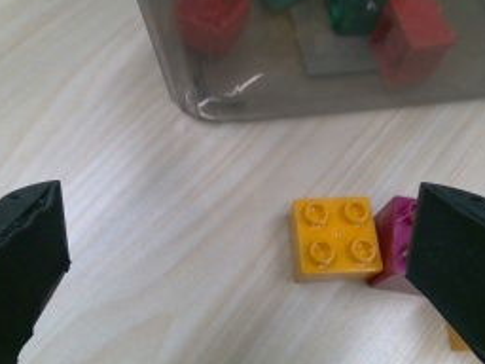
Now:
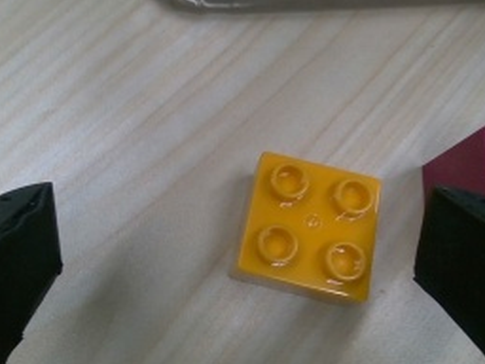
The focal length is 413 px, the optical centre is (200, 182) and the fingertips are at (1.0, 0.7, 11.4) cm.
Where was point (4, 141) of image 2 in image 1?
[93, 214]
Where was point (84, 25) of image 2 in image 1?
[142, 133]
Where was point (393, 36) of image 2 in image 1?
[350, 132]
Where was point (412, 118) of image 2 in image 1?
[365, 187]
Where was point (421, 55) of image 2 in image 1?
[371, 144]
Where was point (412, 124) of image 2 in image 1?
[365, 192]
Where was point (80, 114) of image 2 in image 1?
[142, 193]
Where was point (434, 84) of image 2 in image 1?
[381, 163]
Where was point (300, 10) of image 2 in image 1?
[285, 117]
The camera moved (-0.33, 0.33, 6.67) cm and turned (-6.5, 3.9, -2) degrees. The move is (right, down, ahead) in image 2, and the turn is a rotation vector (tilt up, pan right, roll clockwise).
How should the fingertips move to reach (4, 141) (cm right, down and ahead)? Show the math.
Match in image 1: (93, 214)
Lens distortion: small
With the camera's turn undone = (93, 214) rotated by (6.5, -3.9, 2) degrees = (62, 163)
Disparity in x = 62 - 4 = 58 px
Pixels from centre = 62 - 200 = -138 px
Depth = (focal length * move right - pixels from centre * move ahead) / disparity = (413 * (-0.33) - (-138) * 6.67) / 58 = (-136.29 - (-920.46)) / 58 = 784.17 / 58 = 13.5 cm
Right of the camera = (x - centre x) * depth / focal length = (4 - 200) * 13.5 / 413 = -6.4 cm
Down from the camera = (y - centre y) * depth / focal length = (141 - 182) * 13.5 / 413 = -1.3 cm
From the fingertips = (right, down, depth) - fingertips = (-6.4, -1.3, 13.5) - (1.0, 0.7, 11.4) = (-7.4, -2.0, 2.1) cm
Would the fingertips close on that exact spot? no
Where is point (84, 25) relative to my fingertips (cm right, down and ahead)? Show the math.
Match in image 1: (142, 133)
Lens distortion: small
With the camera's turn undone = (142, 133) rotated by (6.5, -3.9, 2) degrees = (114, 81)
Disparity in y = 81 - 25 = 56 px
Pixels from centre = 81 - 182 = -101 px
Depth = (focal length * move down - pixels from centre * move ahead) / disparity = (413 * 0.33 - (-101) * 6.67) / 56 = (136.29 - (-673.67)) / 56 = 809.96 / 56 = 14.5 cm
Right of the camera = (x - centre x) * depth / focal length = (84 - 200) * 14.5 / 413 = -4.1 cm
Down from the camera = (y - centre y) * depth / focal length = (25 - 182) * 14.5 / 413 = -5.5 cm
From the fingertips = (right, down, depth) - fingertips = (-4.1, -5.5, 14.5) - (1.0, 0.7, 11.4) = (-5.1, -6.2, 3.1) cm
Would the fingertips close on that exact spot? no
